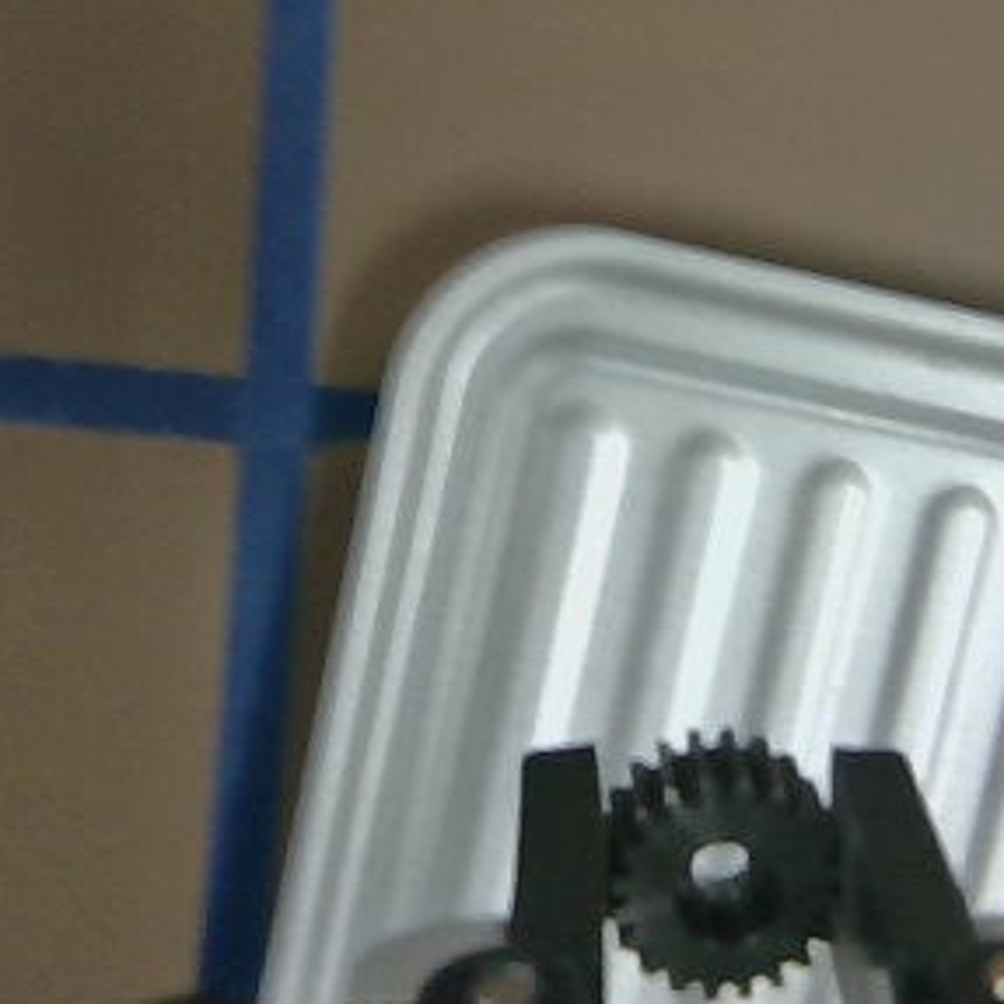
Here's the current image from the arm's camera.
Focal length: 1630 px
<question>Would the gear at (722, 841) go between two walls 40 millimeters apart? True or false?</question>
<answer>true</answer>
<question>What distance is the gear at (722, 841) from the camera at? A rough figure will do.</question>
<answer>I'd estimate 0.14 meters.</answer>
